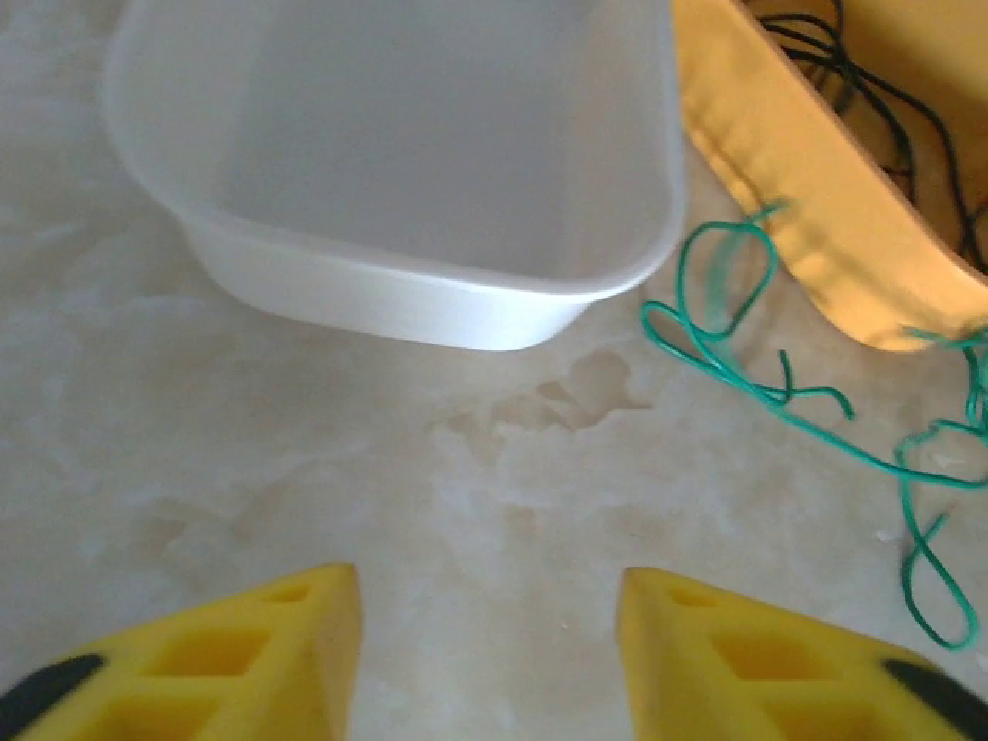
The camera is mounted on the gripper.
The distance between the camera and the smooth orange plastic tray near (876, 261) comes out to 21.9 centimeters.
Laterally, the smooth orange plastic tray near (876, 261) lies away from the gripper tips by 14.1 centimeters to the right.
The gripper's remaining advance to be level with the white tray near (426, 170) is 18.6 centimeters.
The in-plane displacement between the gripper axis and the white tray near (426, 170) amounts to 2.5 centimeters to the left and 3.9 centimeters up.
